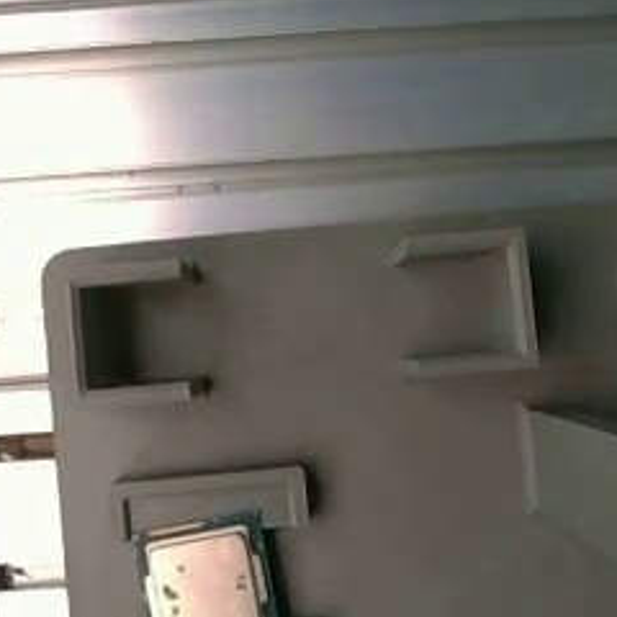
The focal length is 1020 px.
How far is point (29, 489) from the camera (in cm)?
31.3
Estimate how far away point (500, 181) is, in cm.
31.8
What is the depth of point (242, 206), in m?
0.317
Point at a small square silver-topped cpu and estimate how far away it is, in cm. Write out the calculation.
Pixel: (204, 569)
Endpoints: (148, 594), (265, 575)
Size in pixels = sqrt((265 - 148)**2 + (594 - 575)**2) = 119 px
Physical size ~ 3.4 cm
Depth = focal length * physical size / size in pixels = 1020 * 3.4 / 119 = 29.1 cm
